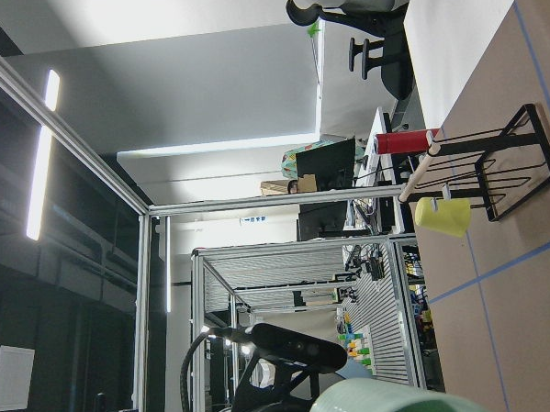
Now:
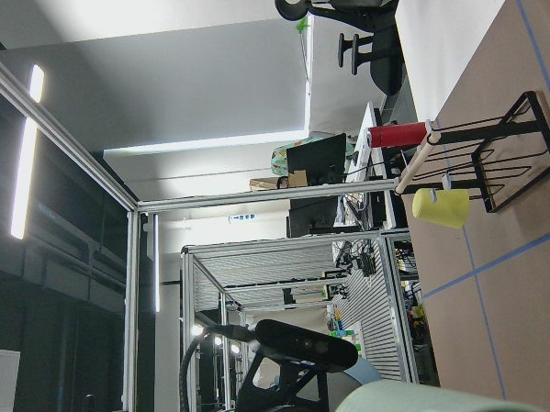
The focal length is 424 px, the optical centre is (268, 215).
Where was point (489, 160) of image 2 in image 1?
[491, 170]
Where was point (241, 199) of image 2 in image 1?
[251, 204]
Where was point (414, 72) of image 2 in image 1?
[422, 78]
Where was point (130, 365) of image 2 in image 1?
[141, 365]
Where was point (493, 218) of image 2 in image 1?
[495, 227]
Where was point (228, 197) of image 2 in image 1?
[237, 202]
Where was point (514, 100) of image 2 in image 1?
[514, 112]
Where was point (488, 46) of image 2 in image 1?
[491, 58]
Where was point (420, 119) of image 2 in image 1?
[427, 126]
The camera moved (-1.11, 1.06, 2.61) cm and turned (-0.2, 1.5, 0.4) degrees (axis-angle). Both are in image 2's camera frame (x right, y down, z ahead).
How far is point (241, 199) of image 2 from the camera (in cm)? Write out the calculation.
In image 1: (251, 204)
Lens distortion: small
Without the rotation = (251, 204) rotated by (0.2, -1.5, -0.4) degrees = (240, 203)
Shift in y = 203 − 199 = 4 px, too small to triangulate
Estimated depth ≈ 148.6 cm
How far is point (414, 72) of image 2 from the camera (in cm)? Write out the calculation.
In image 1: (422, 78)
Lens distortion: small
Without the rotation = (422, 78) rotated by (0.2, -1.5, -0.4) degrees = (409, 77)
Shift in x = 409 − 414 = -5 px, too small to triangulate
Estimated depth ≈ 151.2 cm
